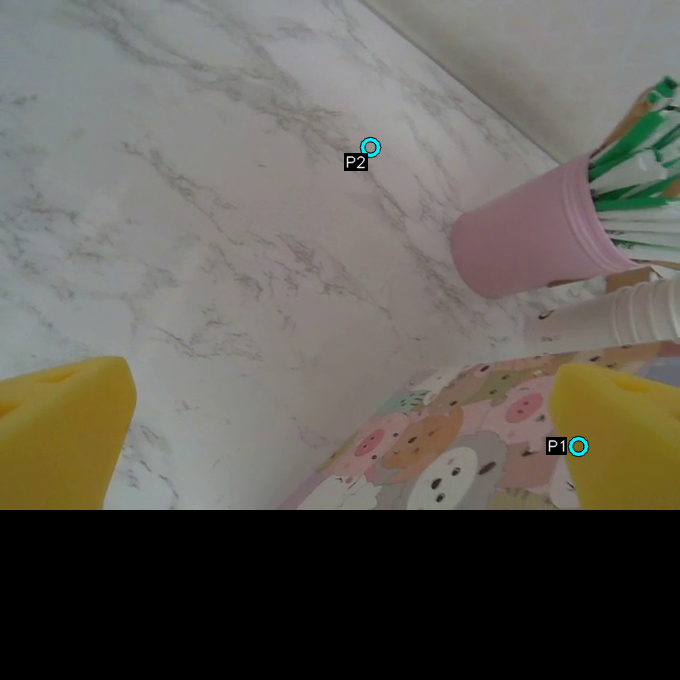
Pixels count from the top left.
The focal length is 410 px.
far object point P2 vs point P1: point P2
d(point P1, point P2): 389 mm
